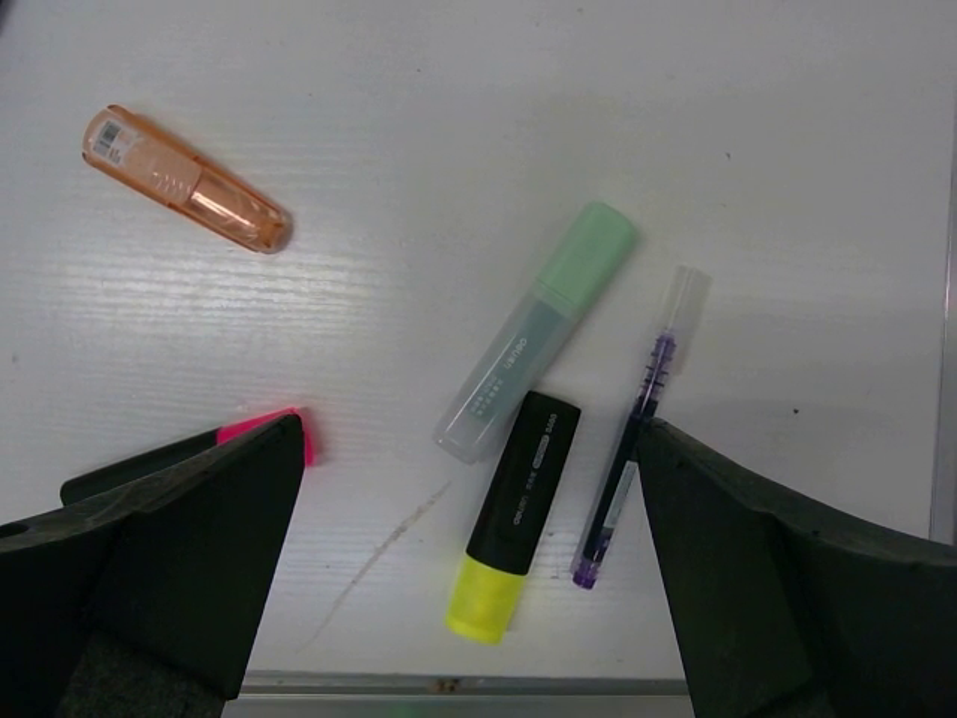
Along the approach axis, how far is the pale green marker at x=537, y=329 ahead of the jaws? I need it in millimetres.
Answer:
77
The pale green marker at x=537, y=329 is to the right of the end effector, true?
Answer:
Yes
